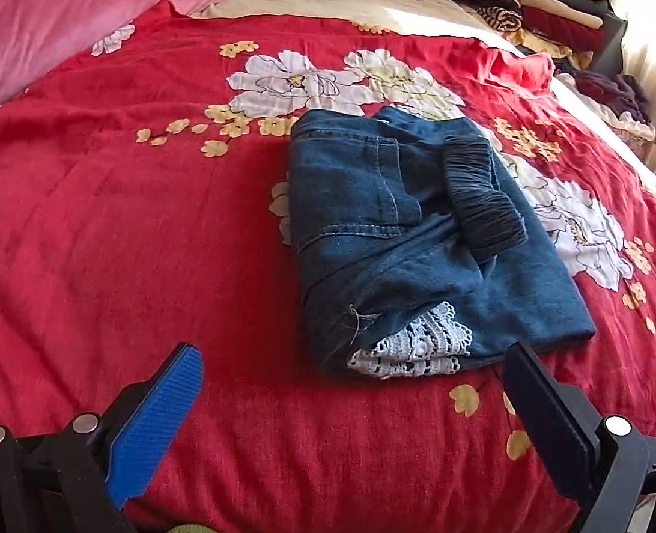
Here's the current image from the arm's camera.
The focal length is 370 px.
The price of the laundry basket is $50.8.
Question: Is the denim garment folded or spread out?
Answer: Folded

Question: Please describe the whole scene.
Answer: A blue denim garment with white lacy trim lies on a red bed cover decorated with pale flowers. Two gripper fingers reach in from the bottom corners. A pink fabric item is at the upper left, and a pile of clothes or fabrics is at the upper right.

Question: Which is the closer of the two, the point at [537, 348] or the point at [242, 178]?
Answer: The point at [537, 348]

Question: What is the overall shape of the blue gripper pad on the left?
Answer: Long and roughly rectangular

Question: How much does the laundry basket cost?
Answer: The laundry basket costs $50.8.

